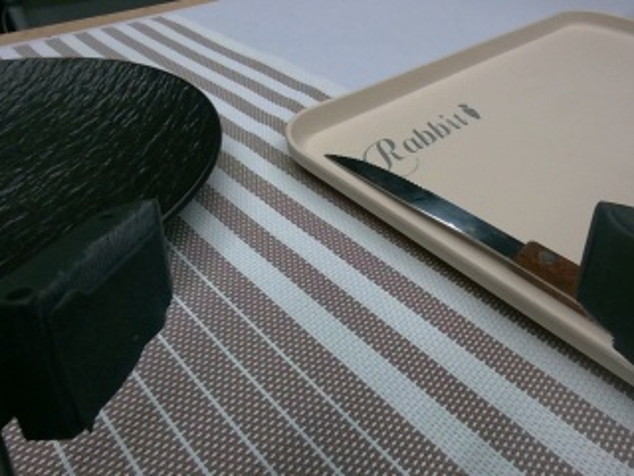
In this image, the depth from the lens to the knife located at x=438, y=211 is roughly 18.7 centimetres.
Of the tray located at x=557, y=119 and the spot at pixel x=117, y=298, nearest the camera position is the spot at pixel x=117, y=298.
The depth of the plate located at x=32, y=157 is 20.5 centimetres.
